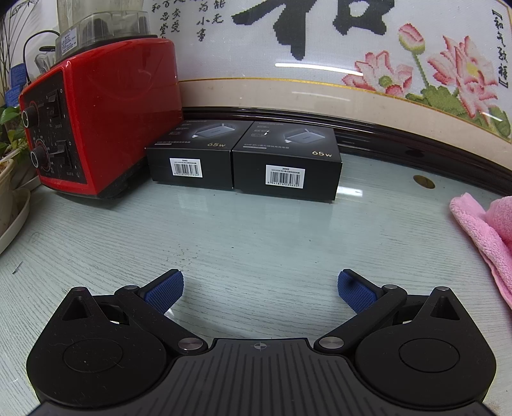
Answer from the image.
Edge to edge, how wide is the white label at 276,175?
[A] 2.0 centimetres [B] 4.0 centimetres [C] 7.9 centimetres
[A] 2.0 centimetres
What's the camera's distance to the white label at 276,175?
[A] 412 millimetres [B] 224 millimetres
[B] 224 millimetres
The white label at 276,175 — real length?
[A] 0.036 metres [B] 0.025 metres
[A] 0.036 metres
